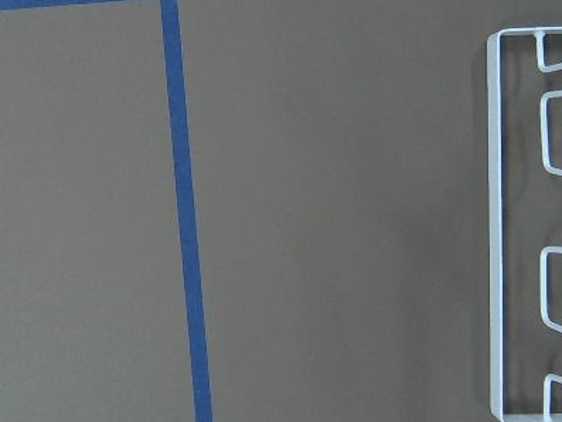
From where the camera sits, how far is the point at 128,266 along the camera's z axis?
0.389 meters

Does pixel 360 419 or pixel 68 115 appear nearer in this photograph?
pixel 68 115

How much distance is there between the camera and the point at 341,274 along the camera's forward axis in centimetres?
40.0

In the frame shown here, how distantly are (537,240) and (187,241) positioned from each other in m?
0.208

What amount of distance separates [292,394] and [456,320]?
0.354 ft

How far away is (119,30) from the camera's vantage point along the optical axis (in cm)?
37.4

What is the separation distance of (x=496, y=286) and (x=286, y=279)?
0.410 ft

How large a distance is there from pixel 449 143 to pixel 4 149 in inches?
10.37

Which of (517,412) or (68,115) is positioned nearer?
(68,115)

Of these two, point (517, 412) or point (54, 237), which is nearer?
point (54, 237)

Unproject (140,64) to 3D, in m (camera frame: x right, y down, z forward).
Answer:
(-0.082, -0.086, 0.378)

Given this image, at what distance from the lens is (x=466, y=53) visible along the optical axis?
39.4 cm

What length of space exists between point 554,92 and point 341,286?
6.67 inches

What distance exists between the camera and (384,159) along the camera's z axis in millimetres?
395

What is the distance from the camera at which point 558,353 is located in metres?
0.415

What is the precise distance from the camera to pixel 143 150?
0.383 m

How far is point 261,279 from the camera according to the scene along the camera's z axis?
0.396m

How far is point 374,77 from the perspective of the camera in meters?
0.390

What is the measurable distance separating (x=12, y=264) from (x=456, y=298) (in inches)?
10.48

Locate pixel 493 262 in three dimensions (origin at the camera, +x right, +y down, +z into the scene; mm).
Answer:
(126, 30, 406)

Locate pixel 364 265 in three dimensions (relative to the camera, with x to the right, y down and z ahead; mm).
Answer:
(49, 32, 401)
